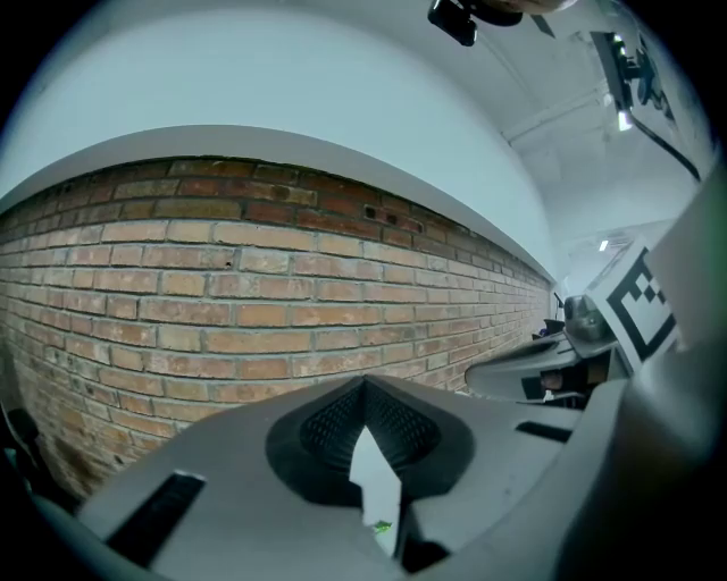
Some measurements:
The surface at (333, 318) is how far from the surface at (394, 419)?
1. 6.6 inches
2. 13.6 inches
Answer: 2. 13.6 inches
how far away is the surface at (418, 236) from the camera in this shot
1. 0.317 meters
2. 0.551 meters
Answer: 2. 0.551 meters
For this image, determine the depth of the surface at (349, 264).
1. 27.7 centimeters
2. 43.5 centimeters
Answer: 2. 43.5 centimeters
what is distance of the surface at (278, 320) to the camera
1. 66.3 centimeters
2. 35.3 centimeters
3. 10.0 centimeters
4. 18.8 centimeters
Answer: 2. 35.3 centimeters
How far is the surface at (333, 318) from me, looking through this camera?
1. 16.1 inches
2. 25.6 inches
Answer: 1. 16.1 inches
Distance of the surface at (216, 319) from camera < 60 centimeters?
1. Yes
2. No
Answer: 1. Yes
